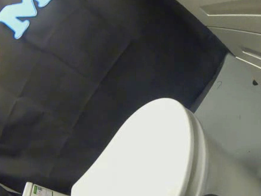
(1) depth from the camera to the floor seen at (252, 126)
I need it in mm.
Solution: ~563 millimetres
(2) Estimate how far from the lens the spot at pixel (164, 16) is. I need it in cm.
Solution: ~104.0 centimetres
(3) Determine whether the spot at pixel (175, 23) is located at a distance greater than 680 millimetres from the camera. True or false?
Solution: true
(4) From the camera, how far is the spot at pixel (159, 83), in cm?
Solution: ~110.7 centimetres
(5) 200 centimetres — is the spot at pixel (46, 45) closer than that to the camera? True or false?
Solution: true
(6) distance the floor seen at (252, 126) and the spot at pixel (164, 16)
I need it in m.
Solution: ~0.847 metres
